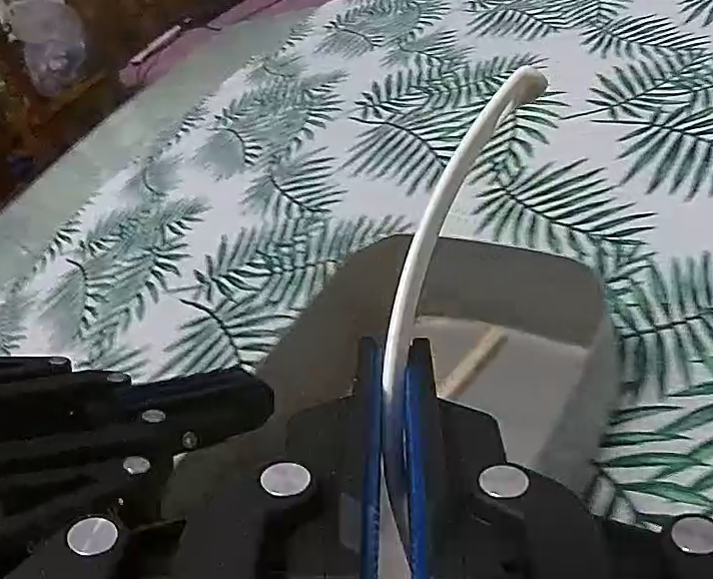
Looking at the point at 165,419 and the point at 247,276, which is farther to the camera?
the point at 247,276

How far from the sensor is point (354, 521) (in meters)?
0.078

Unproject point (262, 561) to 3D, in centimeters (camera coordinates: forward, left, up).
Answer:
(7.0, 1.2, -3.3)

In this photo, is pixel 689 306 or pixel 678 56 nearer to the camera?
pixel 689 306

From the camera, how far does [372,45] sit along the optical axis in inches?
24.08

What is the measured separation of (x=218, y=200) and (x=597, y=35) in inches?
13.29

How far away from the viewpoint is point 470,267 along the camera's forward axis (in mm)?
257

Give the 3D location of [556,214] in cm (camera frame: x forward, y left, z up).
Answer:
(31.8, -10.7, 3.9)

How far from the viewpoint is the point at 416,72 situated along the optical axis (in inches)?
20.41

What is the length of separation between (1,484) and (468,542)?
0.108 meters

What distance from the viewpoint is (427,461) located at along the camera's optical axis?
89 millimetres

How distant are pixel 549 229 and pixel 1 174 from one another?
1.197 m

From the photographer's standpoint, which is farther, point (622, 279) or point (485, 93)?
point (485, 93)

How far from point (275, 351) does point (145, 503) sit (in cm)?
11.5

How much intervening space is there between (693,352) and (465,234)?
149 millimetres

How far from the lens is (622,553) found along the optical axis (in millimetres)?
70

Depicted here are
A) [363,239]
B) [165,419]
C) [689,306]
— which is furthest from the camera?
[363,239]

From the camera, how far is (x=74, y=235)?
580 mm

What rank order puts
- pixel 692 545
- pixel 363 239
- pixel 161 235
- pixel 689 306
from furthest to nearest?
1. pixel 161 235
2. pixel 363 239
3. pixel 689 306
4. pixel 692 545

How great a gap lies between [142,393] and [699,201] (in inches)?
10.58

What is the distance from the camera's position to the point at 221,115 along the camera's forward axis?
0.648m

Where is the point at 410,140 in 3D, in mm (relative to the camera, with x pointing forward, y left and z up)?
(438, -39, 107)

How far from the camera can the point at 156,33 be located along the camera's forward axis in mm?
1697
